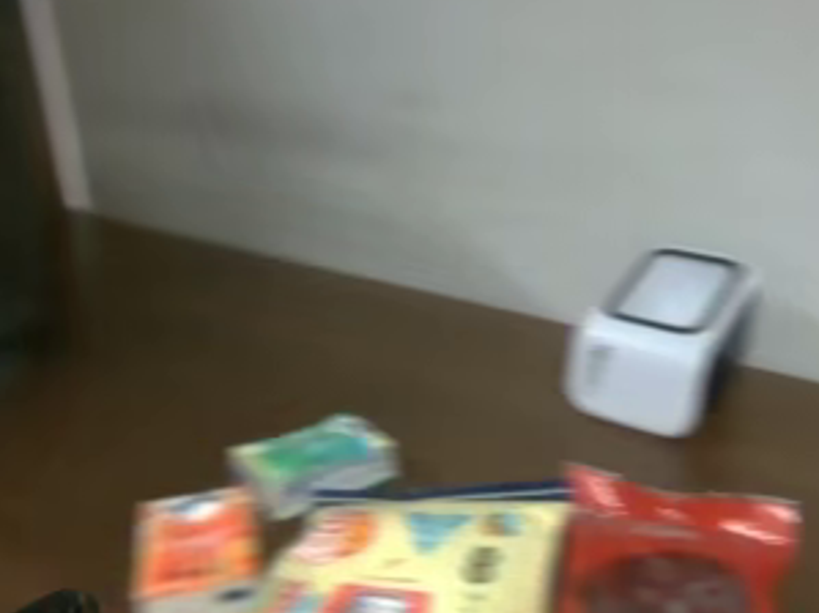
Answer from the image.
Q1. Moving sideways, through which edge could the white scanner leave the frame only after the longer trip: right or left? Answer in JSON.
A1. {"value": "left"}

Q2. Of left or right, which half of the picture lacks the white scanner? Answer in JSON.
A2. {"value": "left"}

